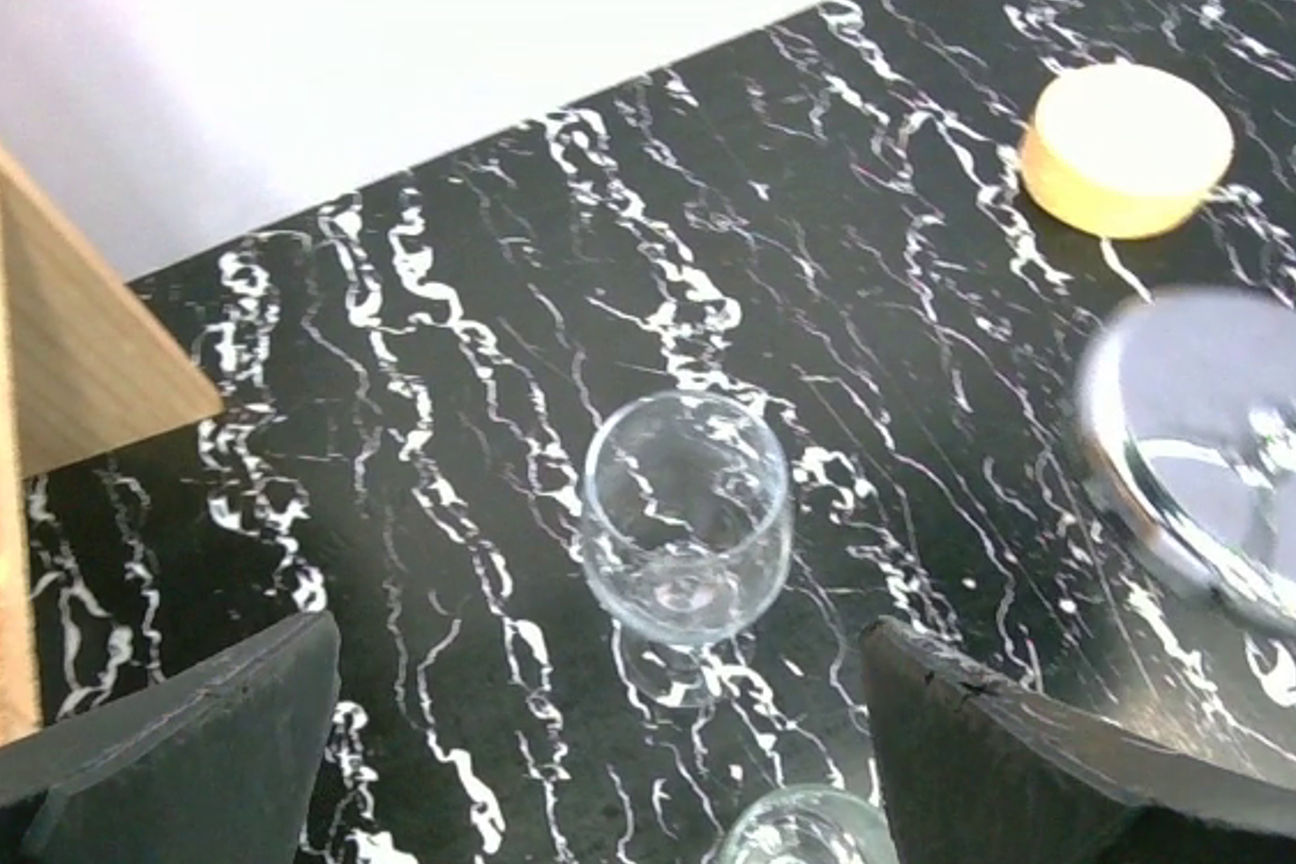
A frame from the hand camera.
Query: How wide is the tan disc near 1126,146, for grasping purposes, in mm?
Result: 110 mm
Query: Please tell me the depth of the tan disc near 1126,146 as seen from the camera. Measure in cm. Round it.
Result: 52 cm
